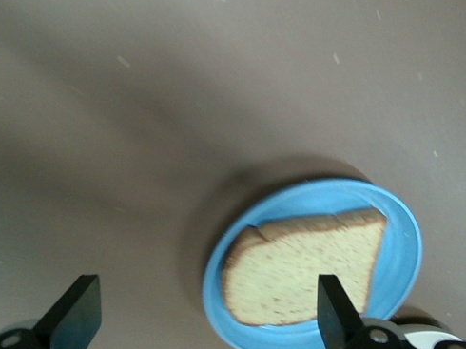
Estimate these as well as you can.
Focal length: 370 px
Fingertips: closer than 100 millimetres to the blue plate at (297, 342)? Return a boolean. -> False
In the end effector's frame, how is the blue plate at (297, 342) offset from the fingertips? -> Measured from the fingertips in the tool frame, the blue plate at (297, 342) lies 70 millimetres to the right, 142 millimetres down and 170 millimetres forward.
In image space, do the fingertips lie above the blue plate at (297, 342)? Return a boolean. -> True.
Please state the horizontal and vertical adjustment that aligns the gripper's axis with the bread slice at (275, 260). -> Go 44 millimetres to the right and 43 millimetres down.
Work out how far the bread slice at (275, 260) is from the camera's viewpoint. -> I'd say 295 millimetres.
